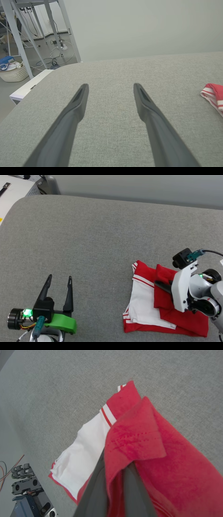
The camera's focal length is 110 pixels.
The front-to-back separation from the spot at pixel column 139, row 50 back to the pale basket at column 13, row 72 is 0.452 metres.
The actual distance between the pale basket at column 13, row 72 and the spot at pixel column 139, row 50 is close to 1.284 metres.
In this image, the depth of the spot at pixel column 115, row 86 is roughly 0.299 metres.
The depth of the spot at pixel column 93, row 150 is 0.188 metres.
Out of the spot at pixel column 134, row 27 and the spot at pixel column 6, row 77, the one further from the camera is the spot at pixel column 6, row 77.
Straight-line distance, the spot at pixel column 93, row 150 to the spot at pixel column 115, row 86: 0.158 metres.
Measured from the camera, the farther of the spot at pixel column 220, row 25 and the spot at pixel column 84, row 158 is the spot at pixel column 220, row 25.
